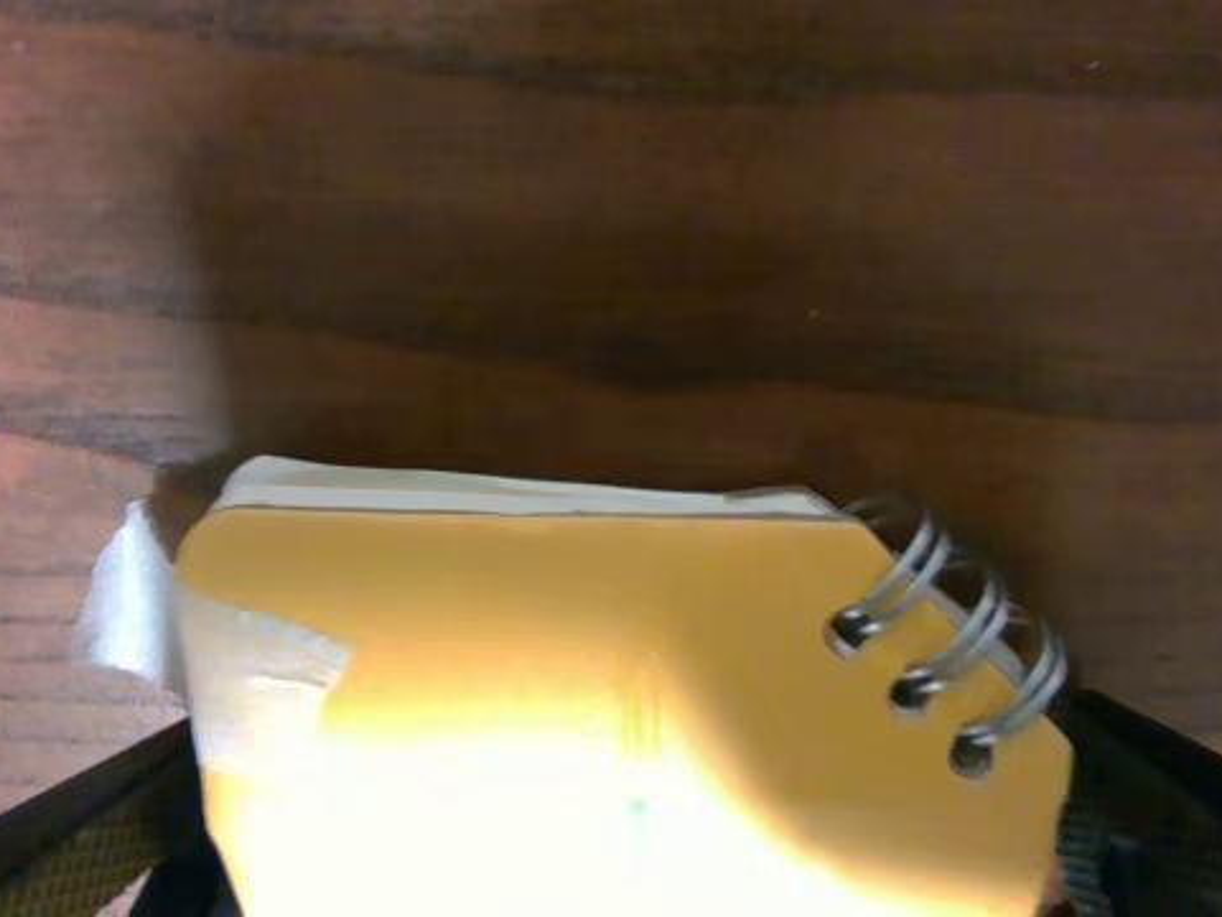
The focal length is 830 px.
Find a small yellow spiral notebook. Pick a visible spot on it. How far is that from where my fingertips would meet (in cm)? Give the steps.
Where the fingertips would meet: pixel (652, 759), depth ≈ 9.5 cm
Small yellow spiral notebook: pixel (568, 699), depth ≈ 7.1 cm
Ahead = object depth − fingertip depth = 7.1 − 9.5 = -2.4 cm
Right of the fingertips ≈ -0.7 cm
Down from the fingertips ≈ -1.4 cm
Straight-line distance = √(ahead² + right² + down²) = √((-2.4)² + (-0.7)² + (-1.4)²) = 2.9 cm
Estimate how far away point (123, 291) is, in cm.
7.8
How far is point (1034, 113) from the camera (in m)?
0.071
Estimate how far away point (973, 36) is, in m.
0.069
